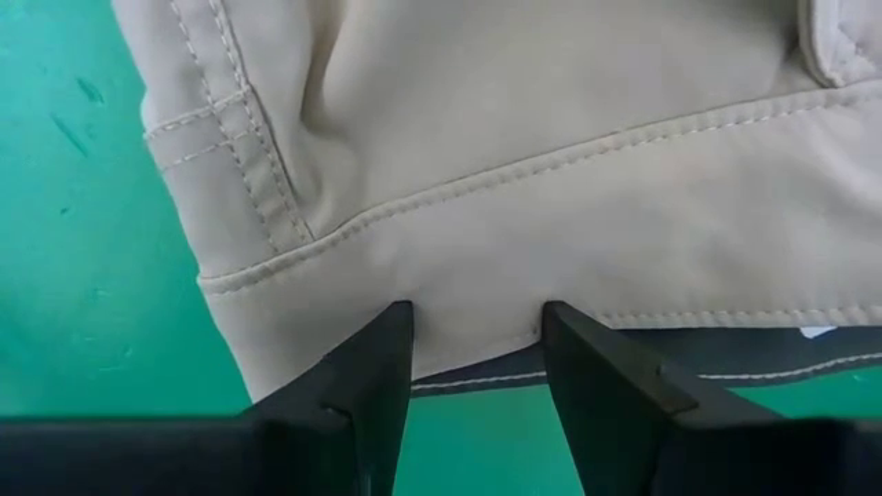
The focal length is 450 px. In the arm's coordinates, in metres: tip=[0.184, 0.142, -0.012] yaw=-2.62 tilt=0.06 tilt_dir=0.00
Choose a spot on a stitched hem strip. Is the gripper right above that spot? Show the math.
Stitched hem strip: pixel (476, 310)
Spot straight below the gripper: (482, 323)
Error right in the image ~ -0.002 m
Error up in the image ~ 0.003 m
Image right, in the arm's axes = (cos(yaw), sin(yaw)) = (cos(-2.62), sin(-2.62)) = (-0.867, -0.498)
Image up, in the arm's axes = (-sin(yaw), cos(yaw)) = (0.498, -0.867)
Move = error right * image right + error up * image up = -0.002 * (-0.867, -0.498) + 0.003 * (0.498, -0.867) = (0.003, -0.002) m
Target = tip + move = (0.184, 0.142) + (0.003, -0.002) = (0.187, 0.140) m
Length of the move = sqrt(0.003**2 + (-0.002)**2) = 0.004 m
Lined up (within 0.02 m)? 0.004 < 0.02, so yes
